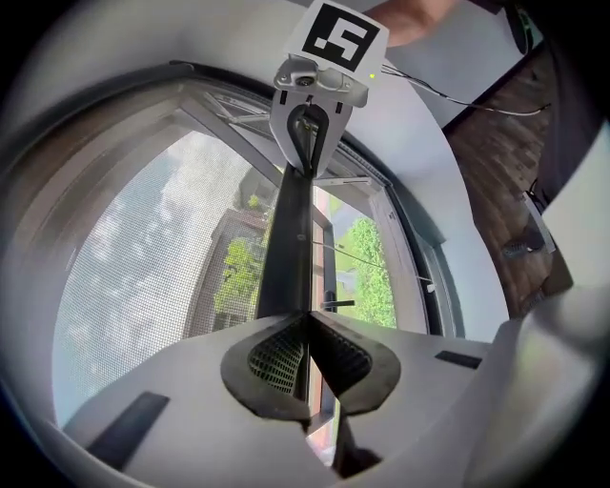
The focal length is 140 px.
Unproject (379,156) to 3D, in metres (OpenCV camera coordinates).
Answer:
(0.278, -0.322, 0.451)

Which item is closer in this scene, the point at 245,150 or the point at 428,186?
the point at 245,150

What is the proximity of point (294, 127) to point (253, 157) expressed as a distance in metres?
0.340

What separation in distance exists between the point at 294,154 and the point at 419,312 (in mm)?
410

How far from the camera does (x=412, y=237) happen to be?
1.174 ft

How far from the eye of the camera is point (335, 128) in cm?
14.0

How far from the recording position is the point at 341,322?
0.264ft

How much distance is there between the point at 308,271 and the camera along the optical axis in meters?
0.122

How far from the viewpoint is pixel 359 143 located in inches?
16.50

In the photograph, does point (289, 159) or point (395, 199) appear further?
point (395, 199)

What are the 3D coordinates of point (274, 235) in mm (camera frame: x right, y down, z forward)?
(-27, -7, 127)

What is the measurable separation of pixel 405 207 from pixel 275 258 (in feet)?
2.537

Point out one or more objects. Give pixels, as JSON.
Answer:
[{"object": "insect screen", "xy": [134, 287]}, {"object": "window", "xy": [371, 260]}]

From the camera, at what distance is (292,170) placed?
0.166 meters

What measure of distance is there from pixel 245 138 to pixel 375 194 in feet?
1.734

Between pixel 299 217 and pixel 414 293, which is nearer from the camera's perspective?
pixel 299 217

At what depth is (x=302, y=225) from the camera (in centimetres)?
13.6

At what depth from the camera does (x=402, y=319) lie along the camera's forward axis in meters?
0.319
